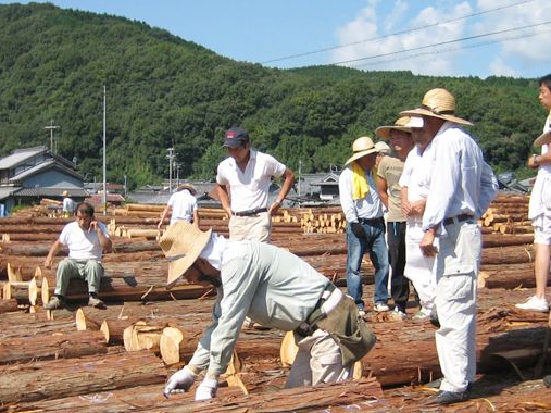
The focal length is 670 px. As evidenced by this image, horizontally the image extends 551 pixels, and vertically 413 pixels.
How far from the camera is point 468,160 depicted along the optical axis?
14.0 ft

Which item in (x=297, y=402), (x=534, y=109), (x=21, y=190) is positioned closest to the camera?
(x=297, y=402)

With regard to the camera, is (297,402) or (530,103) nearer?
(297,402)

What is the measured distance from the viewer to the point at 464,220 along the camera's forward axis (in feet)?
13.6

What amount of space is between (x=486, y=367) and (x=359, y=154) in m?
2.84

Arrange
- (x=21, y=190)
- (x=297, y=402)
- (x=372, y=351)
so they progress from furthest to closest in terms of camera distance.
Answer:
(x=21, y=190) → (x=372, y=351) → (x=297, y=402)

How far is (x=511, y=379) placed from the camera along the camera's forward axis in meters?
4.60

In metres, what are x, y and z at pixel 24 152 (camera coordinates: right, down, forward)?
(-24.22, -5.19, 63.41)

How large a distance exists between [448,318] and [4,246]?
861cm

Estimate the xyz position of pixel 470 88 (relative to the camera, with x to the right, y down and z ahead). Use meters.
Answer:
(22.52, -13.68, 78.60)

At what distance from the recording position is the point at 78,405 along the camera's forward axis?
3804 mm

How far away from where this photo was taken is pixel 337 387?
11.9ft

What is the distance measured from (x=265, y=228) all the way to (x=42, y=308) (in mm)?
2755

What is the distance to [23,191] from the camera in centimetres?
5692

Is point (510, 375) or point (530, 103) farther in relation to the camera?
point (530, 103)

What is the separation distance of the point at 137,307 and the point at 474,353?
169 inches

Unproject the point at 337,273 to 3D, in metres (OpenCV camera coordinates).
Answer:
(0.75, 0.82, 8.22)

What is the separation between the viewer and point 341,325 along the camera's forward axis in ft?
12.5

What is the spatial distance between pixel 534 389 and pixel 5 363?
149 inches

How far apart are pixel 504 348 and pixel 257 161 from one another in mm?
2930

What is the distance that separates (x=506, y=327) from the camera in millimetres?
4920

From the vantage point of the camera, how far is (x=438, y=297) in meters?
4.05

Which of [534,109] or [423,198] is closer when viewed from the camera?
[423,198]
